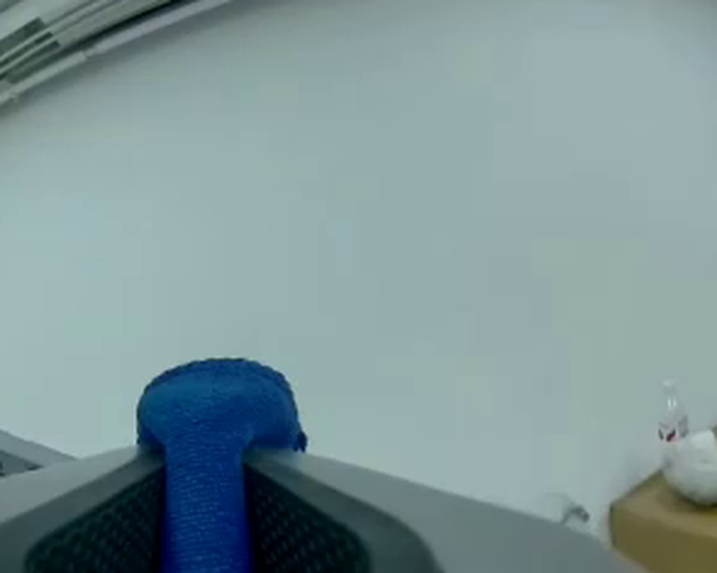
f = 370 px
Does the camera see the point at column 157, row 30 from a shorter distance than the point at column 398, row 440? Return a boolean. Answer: False
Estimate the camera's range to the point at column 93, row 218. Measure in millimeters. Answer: 901
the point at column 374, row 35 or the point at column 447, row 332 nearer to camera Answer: point at column 447, row 332
